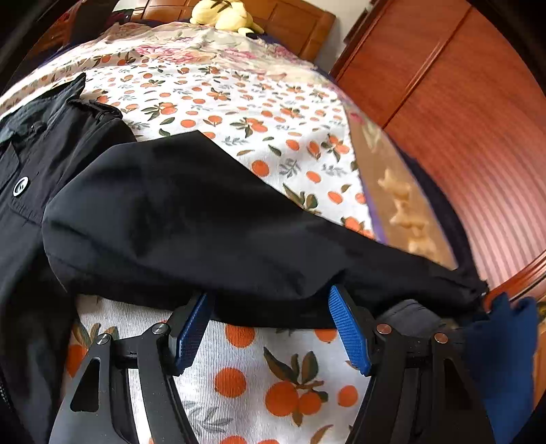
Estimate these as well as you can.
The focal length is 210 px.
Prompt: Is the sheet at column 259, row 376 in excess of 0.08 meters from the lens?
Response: Yes

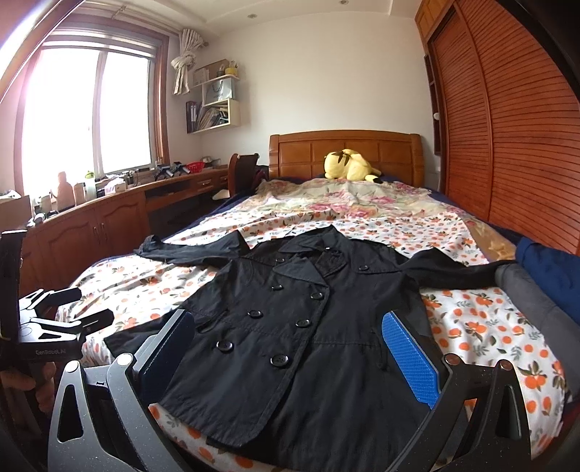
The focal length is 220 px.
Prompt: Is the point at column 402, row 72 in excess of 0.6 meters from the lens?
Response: Yes

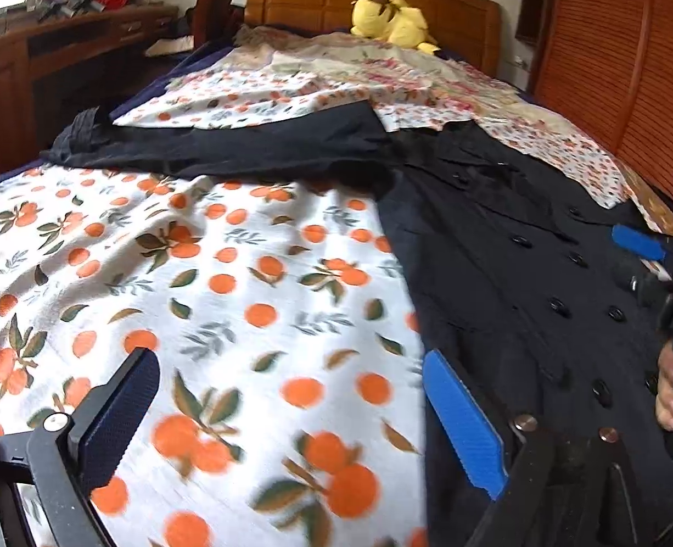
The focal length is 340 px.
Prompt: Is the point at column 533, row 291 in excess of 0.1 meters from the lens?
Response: Yes

